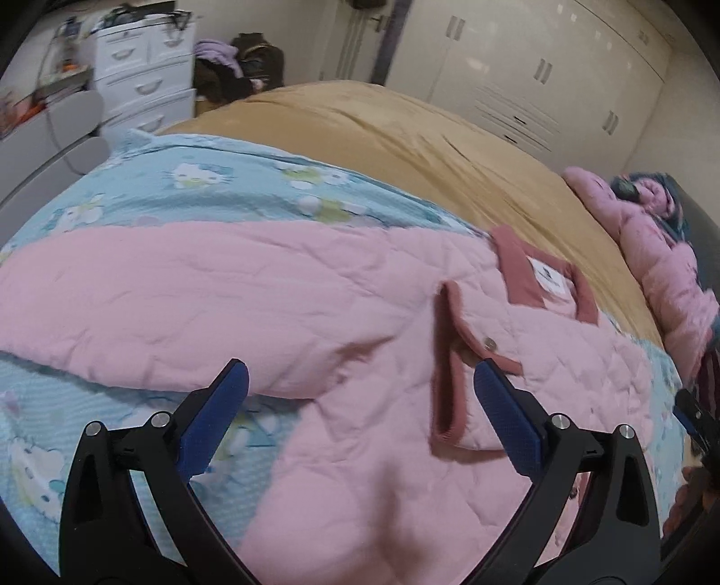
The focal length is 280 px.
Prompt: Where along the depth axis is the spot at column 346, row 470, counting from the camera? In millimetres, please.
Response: about 143 mm

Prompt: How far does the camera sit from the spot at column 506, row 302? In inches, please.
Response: about 11.3 in

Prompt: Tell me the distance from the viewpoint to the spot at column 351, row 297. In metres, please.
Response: about 0.220 m

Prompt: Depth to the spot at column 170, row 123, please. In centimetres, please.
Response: about 92.4 cm

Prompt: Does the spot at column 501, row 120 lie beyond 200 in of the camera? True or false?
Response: false

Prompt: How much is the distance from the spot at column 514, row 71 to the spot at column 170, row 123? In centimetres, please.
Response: about 244.4 cm

